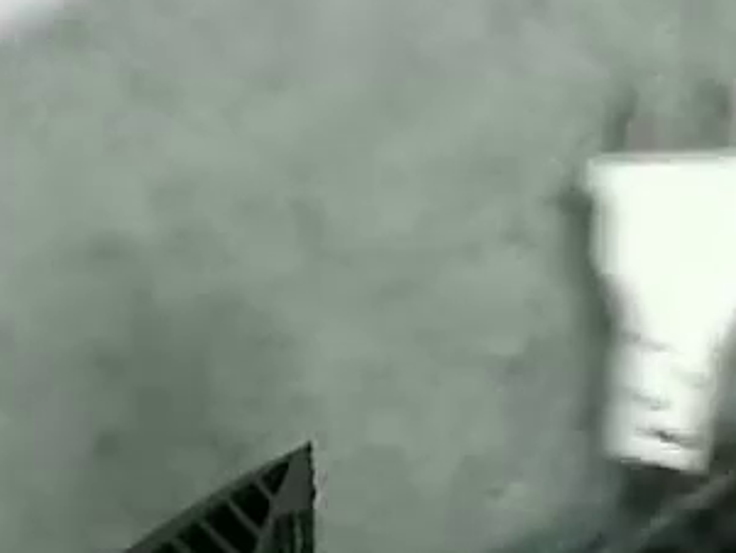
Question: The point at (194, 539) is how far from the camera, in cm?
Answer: 11.2 cm.

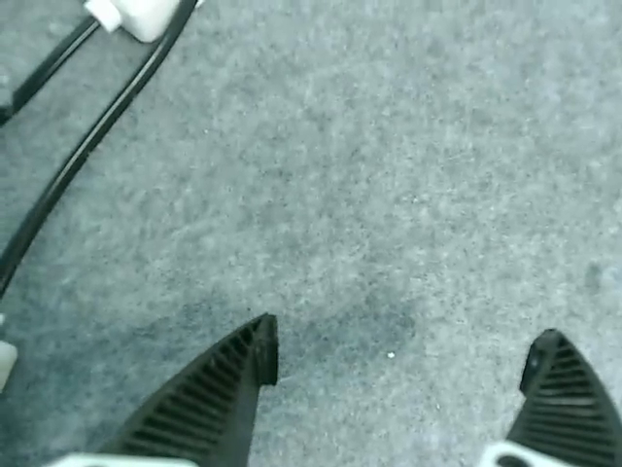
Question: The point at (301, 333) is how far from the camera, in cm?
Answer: 14.7 cm.

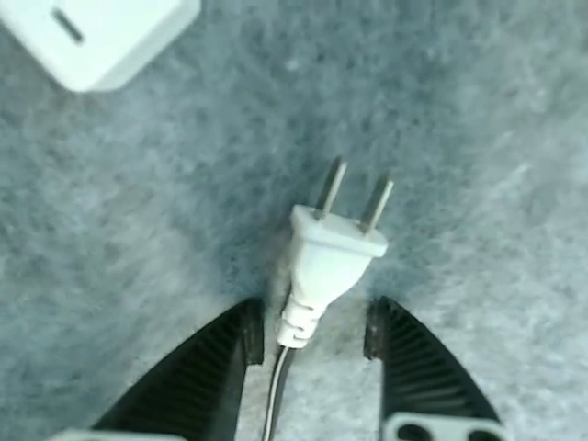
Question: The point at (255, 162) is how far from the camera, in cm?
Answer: 10.0 cm.

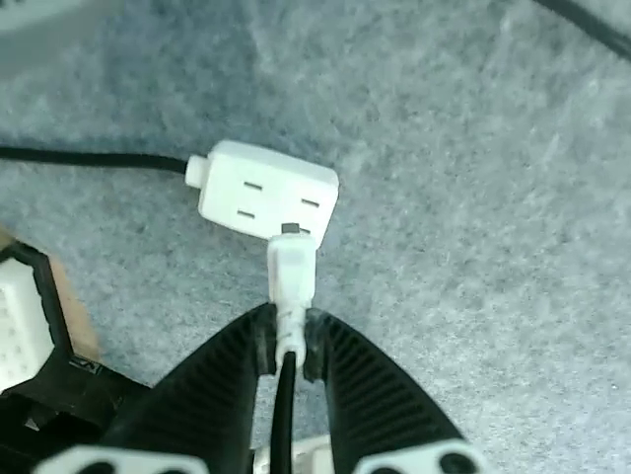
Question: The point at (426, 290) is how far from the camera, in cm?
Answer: 20.7 cm.

